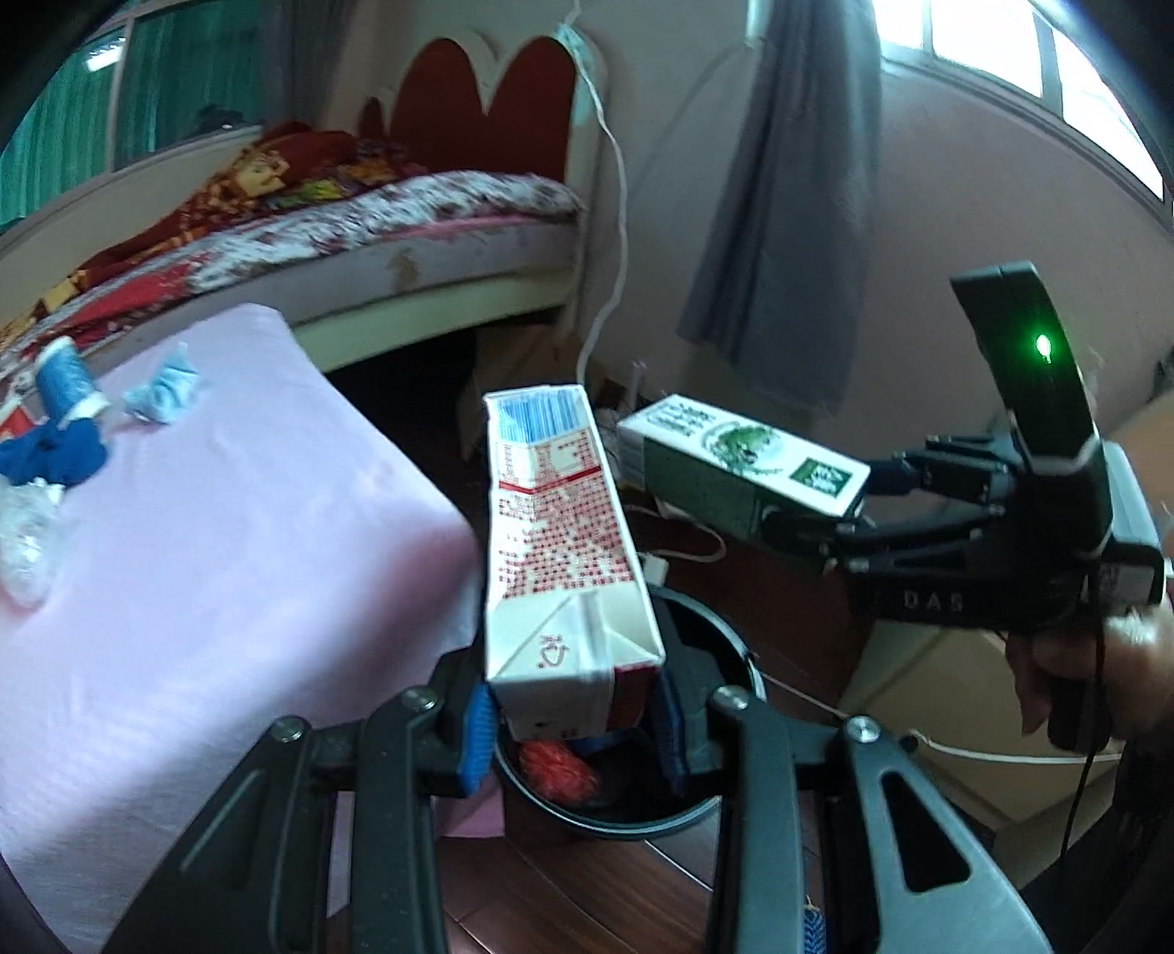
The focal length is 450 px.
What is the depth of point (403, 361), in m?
1.193
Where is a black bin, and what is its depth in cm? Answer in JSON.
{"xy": [702, 808], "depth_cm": 26.4}
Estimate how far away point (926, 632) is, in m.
0.432
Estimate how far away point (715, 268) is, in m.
0.610
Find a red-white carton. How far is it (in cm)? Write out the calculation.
Location: (562, 544)
Endpoints: (488, 568), (637, 556)
Span in the image = sqrt((637 - 488)^2 + (568 - 556)^2) = 149 px
True span ≈ 3.7 cm
Depth = focal length * true span / span in the image = 450 * 3.7 / 149 = 11.2 cm
